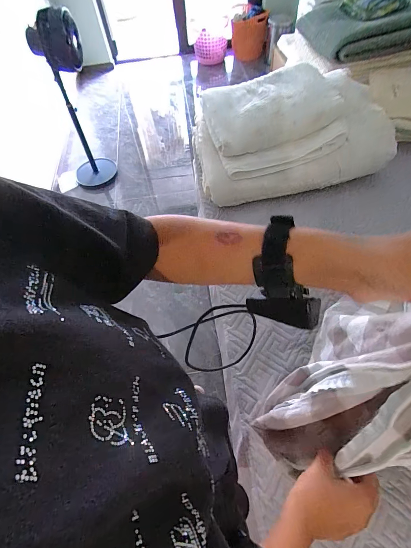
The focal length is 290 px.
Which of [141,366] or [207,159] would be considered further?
[207,159]

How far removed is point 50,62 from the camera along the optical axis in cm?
160.1

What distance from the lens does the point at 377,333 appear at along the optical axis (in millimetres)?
378

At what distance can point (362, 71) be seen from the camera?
1.183 m

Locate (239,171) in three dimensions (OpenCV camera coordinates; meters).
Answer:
(0.119, -0.355, 1.012)

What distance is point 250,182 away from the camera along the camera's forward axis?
3.427ft

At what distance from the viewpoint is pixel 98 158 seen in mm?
2336

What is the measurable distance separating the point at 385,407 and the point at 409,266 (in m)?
0.158

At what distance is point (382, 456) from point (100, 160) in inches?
97.89

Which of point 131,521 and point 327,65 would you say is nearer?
point 131,521

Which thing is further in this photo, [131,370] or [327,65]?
[327,65]

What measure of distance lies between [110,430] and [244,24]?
2.890m

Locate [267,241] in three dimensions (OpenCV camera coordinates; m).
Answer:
(0.055, -0.029, 0.259)

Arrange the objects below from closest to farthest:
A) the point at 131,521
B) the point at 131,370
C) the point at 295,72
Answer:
the point at 131,521 < the point at 131,370 < the point at 295,72

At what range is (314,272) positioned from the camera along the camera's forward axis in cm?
24.5

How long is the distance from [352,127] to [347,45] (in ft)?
1.452

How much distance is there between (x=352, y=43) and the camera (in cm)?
111.2

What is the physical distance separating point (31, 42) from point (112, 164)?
851mm

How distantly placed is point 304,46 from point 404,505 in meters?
1.800

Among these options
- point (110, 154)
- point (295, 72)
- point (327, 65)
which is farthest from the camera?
point (110, 154)

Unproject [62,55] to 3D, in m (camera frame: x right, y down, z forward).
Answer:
(-0.752, -1.154, 1.540)

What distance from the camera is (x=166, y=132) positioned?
7.807ft

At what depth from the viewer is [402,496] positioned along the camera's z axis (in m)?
0.624
